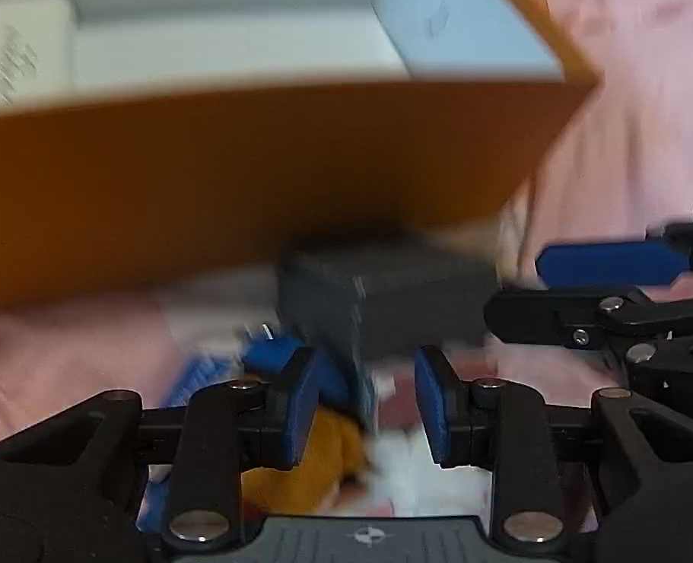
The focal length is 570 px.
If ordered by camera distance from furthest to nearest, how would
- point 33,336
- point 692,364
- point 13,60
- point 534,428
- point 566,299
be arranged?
point 13,60 > point 33,336 > point 566,299 > point 692,364 > point 534,428

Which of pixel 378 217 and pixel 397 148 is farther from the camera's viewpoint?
pixel 378 217

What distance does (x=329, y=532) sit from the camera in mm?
63

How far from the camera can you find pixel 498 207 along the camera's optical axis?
0.326 meters

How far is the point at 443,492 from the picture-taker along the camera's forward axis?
20.8 cm

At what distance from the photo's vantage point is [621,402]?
0.091m

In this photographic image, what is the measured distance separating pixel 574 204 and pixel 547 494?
0.966ft

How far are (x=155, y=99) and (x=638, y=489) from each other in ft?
0.511

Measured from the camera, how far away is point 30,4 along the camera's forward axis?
28.3cm

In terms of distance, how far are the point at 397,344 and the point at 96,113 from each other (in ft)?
0.451

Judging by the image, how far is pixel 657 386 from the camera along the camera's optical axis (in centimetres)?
11.7

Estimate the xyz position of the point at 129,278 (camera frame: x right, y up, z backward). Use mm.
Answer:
(-96, 0, -239)

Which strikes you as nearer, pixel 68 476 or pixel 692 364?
pixel 68 476

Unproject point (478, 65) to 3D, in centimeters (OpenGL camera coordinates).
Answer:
(8.2, 13.3, -32.8)

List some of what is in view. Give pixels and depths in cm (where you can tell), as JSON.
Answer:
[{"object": "orange box", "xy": [228, 181], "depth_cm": 20.4}, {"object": "dark grey box", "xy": [389, 303], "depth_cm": 21.5}, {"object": "white glasses case", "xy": [16, 59]}]

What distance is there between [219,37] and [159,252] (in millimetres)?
199

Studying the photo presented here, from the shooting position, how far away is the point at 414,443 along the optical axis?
0.222 metres

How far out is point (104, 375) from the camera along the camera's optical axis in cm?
23.0
